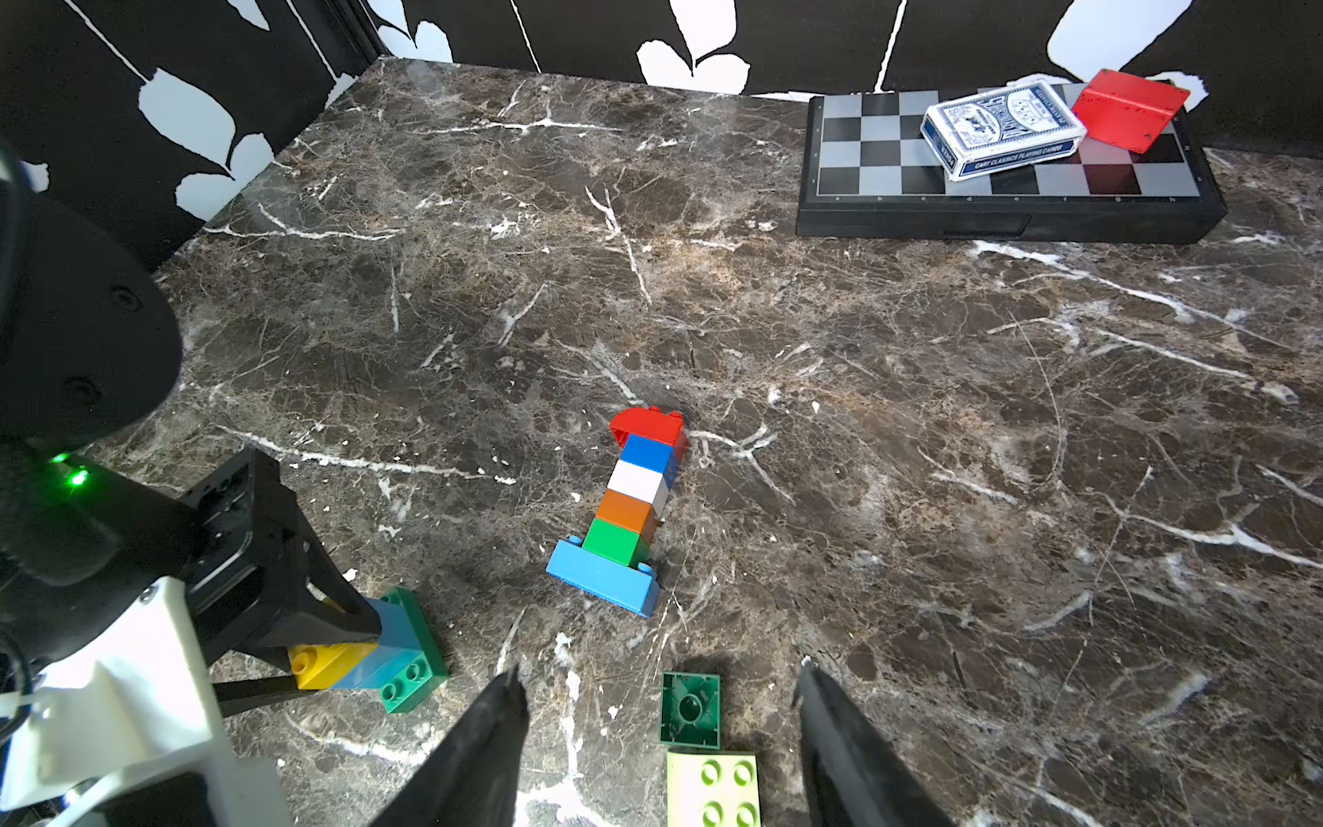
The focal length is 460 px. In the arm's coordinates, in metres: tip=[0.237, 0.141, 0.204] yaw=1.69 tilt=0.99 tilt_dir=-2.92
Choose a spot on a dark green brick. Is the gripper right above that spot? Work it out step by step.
Dark green brick: pixel (690, 708)
Going straight down, the gripper lands at: (710, 703)
Offset right in the image: about -0.011 m
Offset up in the image: about -0.003 m
Image right, in the arm's axes = (cos(yaw), sin(yaw)) = (cos(1.69), sin(1.69)) = (-0.119, 0.993)
Image up, in the arm's axes = (-sin(yaw), cos(yaw)) = (-0.993, -0.119)
Move = offset right * image right + offset up * image up = -0.011 * (-0.119, 0.993) + (-0.003) * (-0.993, -0.119) = (0.004, -0.011) m
New position = tip + move = (0.237, 0.141) + (0.004, -0.011) = (0.241, 0.130) m
Length of the move = sqrt(0.004^2 + (-0.011)^2) = 0.012 m
Lined up (within 0.02 m)? 0.012 < 0.02, so yes
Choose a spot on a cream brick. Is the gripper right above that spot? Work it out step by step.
Cream brick: pixel (714, 789)
Going straight down, the gripper lands at: (710, 703)
Offset right in the image: about 0.001 m
Offset up in the image: about -0.035 m
Image right, in the arm's axes = (cos(yaw), sin(yaw)) = (cos(1.69), sin(1.69)) = (-0.119, 0.993)
Image up, in the arm's axes = (-sin(yaw), cos(yaw)) = (-0.993, -0.119)
Move = offset right * image right + offset up * image up = 0.001 * (-0.119, 0.993) + (-0.035) * (-0.993, -0.119) = (0.035, 0.005) m
New position = tip + move = (0.237, 0.141) + (0.035, 0.005) = (0.272, 0.146) m
Length of the move = sqrt(0.035^2 + 0.005^2) = 0.035 m
Lined up (within 0.02 m)? 0.035 >= 0.02, so no
